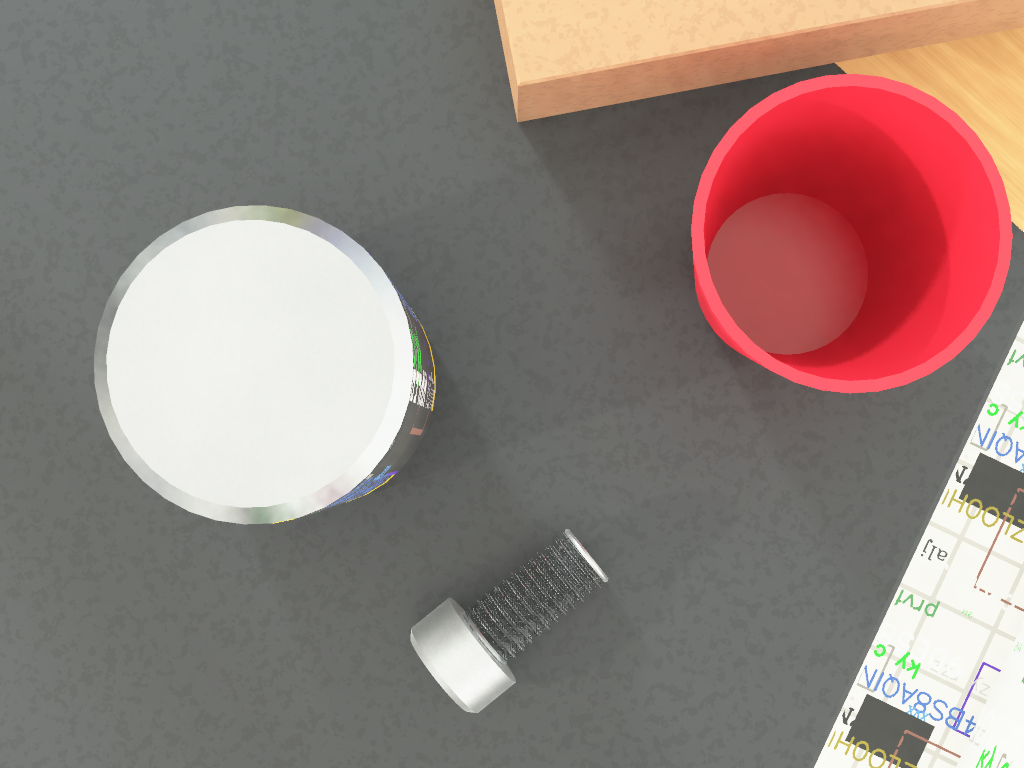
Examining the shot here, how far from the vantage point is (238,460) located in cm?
34.2

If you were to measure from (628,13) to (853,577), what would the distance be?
17.9 cm

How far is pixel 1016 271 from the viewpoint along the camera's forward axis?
1.492 feet

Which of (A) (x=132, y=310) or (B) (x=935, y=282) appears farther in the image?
(B) (x=935, y=282)

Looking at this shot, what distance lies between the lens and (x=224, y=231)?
34.4 centimetres

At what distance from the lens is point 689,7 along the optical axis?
0.410 m

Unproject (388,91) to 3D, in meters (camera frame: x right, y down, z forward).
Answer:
(-0.038, -0.089, 0.457)

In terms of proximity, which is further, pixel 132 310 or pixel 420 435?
pixel 420 435

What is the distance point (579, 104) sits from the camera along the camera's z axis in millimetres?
447

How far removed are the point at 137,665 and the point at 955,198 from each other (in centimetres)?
26.9

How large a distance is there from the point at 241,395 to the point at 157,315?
0.087 feet

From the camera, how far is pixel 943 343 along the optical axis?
36.8 centimetres

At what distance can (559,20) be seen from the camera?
0.410 m

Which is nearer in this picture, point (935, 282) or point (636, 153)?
point (935, 282)

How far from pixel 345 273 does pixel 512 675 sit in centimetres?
14.9

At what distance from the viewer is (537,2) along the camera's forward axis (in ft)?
1.346

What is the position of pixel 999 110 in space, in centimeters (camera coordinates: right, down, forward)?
(14.8, -8.3, 45.6)
